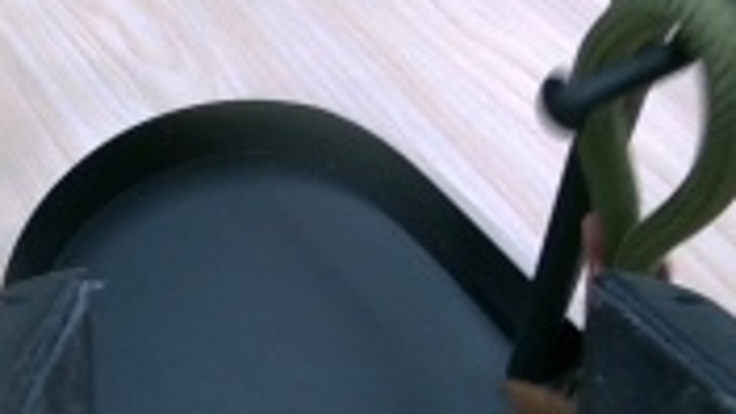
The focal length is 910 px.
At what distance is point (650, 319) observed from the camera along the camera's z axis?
92 mm

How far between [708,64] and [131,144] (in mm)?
241

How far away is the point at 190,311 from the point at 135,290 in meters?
0.02

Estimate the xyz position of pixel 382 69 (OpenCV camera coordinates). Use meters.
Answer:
(0.005, -0.056, 0.383)

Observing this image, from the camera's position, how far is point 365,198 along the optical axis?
34.1cm

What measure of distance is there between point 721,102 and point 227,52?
289 millimetres

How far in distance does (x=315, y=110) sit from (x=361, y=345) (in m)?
0.09

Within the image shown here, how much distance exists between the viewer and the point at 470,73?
1.253 feet

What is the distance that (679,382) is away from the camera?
0.09 meters

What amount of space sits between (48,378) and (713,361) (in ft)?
0.19

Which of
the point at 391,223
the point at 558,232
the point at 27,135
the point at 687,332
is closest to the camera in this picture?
the point at 687,332

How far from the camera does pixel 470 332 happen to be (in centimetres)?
31.0

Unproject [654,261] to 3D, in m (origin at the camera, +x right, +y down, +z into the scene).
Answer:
(0.048, 0.010, 0.161)

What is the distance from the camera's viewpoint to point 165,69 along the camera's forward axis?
0.38 m

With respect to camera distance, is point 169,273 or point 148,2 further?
point 148,2

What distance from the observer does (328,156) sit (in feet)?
1.12

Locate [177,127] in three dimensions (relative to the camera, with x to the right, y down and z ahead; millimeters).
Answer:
(-71, -29, 334)

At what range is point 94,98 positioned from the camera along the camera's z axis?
1.230 feet

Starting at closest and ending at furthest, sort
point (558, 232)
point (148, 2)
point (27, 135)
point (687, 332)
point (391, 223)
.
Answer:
point (687, 332)
point (558, 232)
point (391, 223)
point (27, 135)
point (148, 2)

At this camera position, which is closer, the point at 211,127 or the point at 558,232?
the point at 558,232

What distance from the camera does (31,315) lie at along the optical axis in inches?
3.41

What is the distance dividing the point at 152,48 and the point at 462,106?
134 mm
